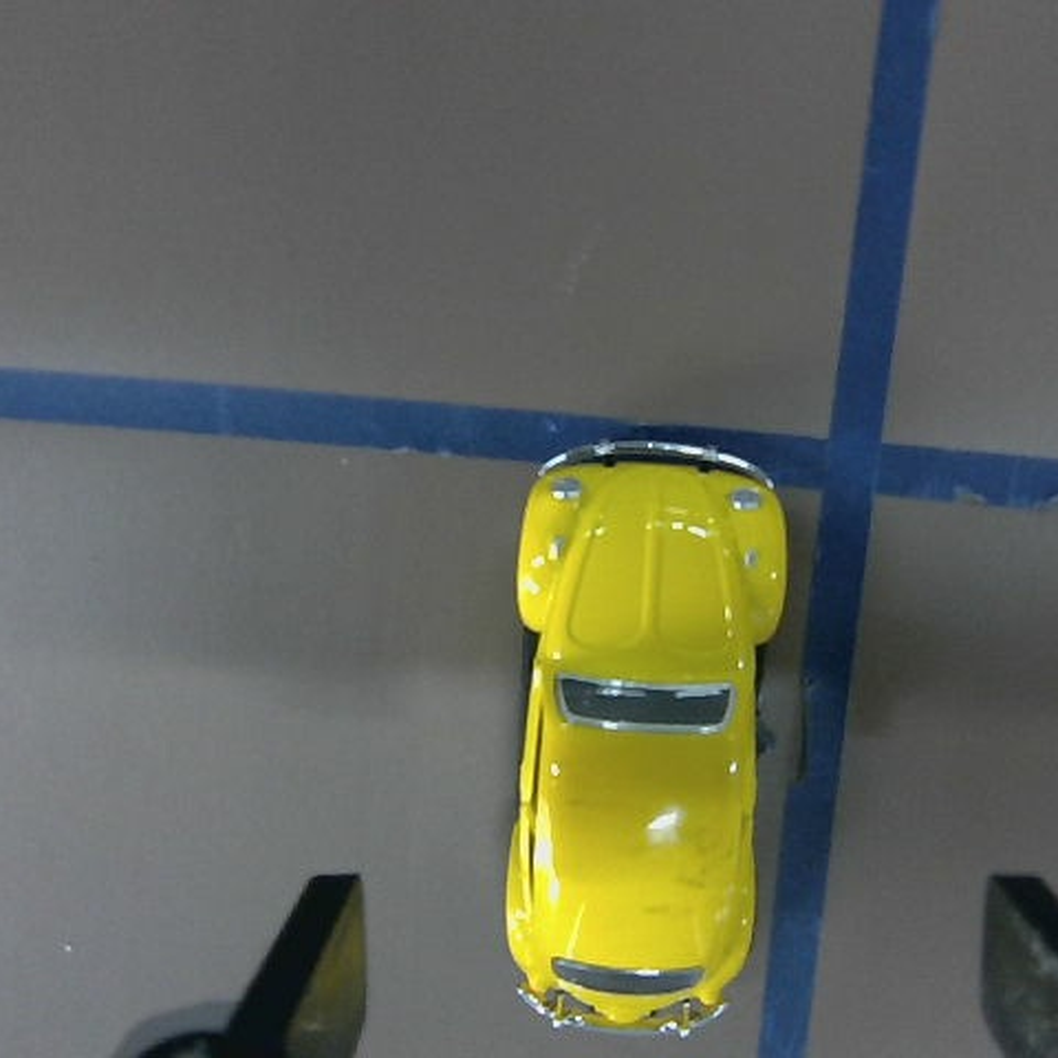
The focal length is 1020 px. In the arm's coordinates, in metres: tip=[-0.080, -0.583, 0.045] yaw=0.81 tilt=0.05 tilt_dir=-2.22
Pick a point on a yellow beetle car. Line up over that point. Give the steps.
Yellow beetle car: at (638, 770)
Spot straight below the gripper: (666, 878)
Error right in the picture ≈ -0.005 m
Error up in the picture ≈ 0.018 m
Picture right, in the arm's axes = (cos(yaw), sin(yaw)) = (cos(0.81), sin(0.81)) = (0.689, 0.724)
Picture up, in the arm's axes = (-sin(yaw), cos(yaw)) = (-0.724, 0.689)
Move = error right · picture right + error up · picture up = -0.005 · (0.689, 0.724) + 0.018 · (-0.724, 0.689) = (-0.016, 0.009) m
New position = tip + move = (-0.080, -0.583) + (-0.016, 0.009) = (-0.096, -0.574) m
Length of the move = √((-0.016)² + 0.009²) = 0.018 m
Already lined up (within 0.02 m)? 0.018 < 0.02, so yes
